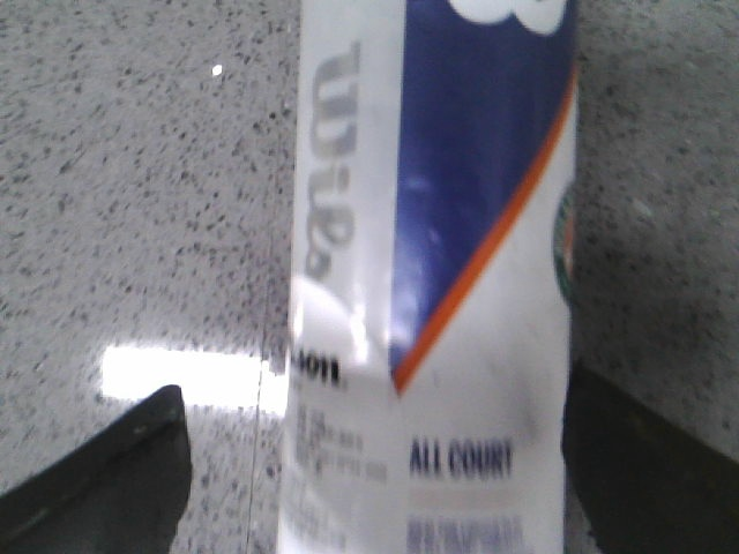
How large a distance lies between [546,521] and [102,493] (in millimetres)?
72

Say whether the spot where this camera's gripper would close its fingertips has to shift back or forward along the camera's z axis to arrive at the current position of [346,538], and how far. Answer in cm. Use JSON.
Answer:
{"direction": "back", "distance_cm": 2.3}

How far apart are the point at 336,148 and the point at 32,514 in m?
0.066

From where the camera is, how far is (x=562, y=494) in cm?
10.4

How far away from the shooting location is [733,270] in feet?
0.622

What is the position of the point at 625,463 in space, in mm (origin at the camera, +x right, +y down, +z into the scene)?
(41, 32, 91)

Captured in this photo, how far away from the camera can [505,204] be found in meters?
0.091

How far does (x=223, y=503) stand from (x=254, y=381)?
0.044 metres

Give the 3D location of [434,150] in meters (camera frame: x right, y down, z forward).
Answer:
(0.011, -0.018, 0.089)

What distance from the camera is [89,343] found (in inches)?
7.88

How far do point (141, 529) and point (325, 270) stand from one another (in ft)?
0.168

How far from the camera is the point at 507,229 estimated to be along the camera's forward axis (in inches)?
3.60

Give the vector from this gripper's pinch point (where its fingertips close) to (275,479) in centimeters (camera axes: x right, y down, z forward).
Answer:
(-3.4, 4.2, 8.1)

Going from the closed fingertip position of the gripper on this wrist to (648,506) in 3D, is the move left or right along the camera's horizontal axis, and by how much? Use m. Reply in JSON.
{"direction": "right", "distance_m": 0.039}

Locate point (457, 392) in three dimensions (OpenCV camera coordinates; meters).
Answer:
(0.015, 0.021, 0.090)

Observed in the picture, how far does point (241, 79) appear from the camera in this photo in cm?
19.8

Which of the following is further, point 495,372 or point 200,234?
point 200,234

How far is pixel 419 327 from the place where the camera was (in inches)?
3.52

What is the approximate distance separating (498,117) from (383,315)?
0.036 m

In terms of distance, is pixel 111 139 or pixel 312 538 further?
pixel 111 139

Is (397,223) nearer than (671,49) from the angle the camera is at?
Yes

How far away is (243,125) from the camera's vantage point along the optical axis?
0.198 metres

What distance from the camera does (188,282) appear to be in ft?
0.651

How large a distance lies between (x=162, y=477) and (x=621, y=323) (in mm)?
153

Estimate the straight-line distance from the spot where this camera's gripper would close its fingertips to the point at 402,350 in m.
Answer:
0.032
